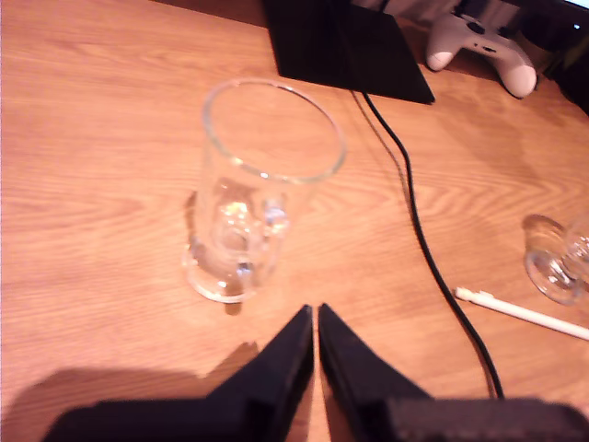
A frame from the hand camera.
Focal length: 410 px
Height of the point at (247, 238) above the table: 2.8 inches
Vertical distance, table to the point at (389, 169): 0.0 inches
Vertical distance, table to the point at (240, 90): 4.4 inches
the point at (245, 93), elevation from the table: 4.4 inches
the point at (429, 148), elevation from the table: 0.0 inches
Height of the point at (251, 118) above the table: 3.8 inches
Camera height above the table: 8.8 inches
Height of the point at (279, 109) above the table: 4.1 inches
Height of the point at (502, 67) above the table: 0.8 inches
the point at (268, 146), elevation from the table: 3.2 inches
